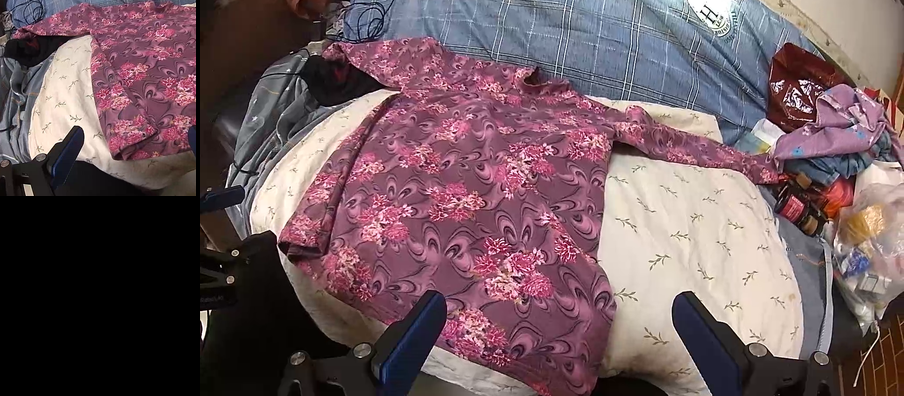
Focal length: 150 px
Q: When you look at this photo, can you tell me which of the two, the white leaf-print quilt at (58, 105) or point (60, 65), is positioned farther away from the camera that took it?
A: point (60, 65)
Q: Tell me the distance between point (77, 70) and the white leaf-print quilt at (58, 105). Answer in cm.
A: approximately 12 centimetres
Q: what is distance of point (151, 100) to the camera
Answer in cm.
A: approximately 26 centimetres
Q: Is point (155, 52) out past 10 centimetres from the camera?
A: yes
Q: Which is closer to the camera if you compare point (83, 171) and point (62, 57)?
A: point (83, 171)
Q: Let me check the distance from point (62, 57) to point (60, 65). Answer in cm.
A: approximately 5 centimetres
